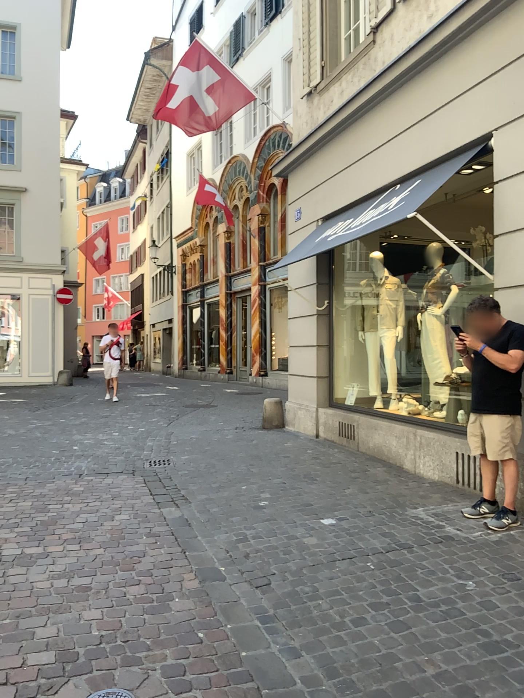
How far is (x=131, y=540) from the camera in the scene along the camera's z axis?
3787 millimetres

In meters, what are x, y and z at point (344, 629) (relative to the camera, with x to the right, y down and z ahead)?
(0.36, 1.27, 2.64)

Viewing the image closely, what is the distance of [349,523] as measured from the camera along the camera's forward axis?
160 inches

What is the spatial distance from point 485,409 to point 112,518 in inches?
107

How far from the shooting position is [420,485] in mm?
4988

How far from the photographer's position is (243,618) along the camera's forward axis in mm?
2768

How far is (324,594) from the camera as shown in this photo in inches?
118

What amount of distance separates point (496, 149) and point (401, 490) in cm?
276

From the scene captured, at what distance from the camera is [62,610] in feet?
9.16

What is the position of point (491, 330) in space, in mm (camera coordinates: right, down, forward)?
(1541, -115, 3965)

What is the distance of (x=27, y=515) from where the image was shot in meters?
4.30

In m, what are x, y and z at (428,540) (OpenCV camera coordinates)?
(1.04, 1.21, 3.69)

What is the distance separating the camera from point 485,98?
4.54 metres

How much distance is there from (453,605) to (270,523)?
5.10 feet

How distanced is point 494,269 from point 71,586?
11.7 ft

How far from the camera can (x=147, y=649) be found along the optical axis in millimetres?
2473

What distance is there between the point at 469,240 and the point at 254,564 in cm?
290
